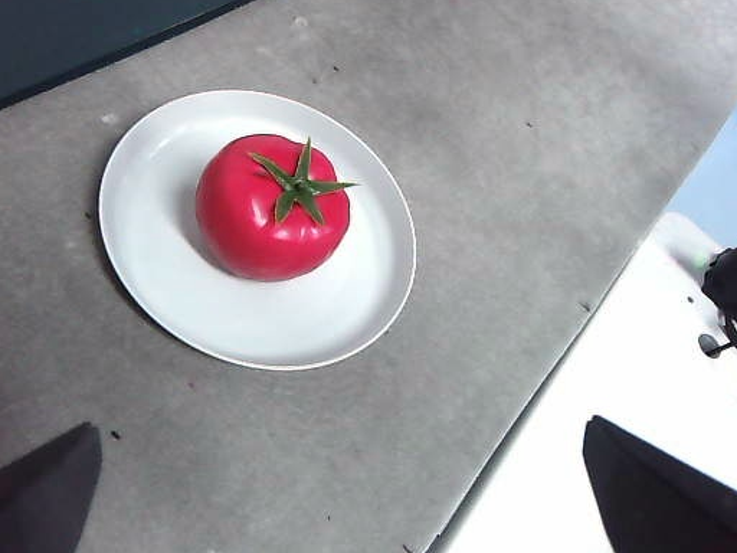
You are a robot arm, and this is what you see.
the surface at (624, 500) compared to the surface at (560, 441), nearer:
the surface at (624, 500)
the surface at (220, 208) compared to the plate at (363, 280), nearer:
the surface at (220, 208)
the surface at (380, 218) compared to the surface at (111, 353), nearer:
the surface at (111, 353)
the plate at (363, 280)–the surface at (380, 218) distance:
48 millimeters
depth reading for the surface at (233, 523):
313 millimeters
spatial distance the surface at (624, 500) to the surface at (220, 208):
259 millimeters
depth at the surface at (108, 195):
351 millimeters
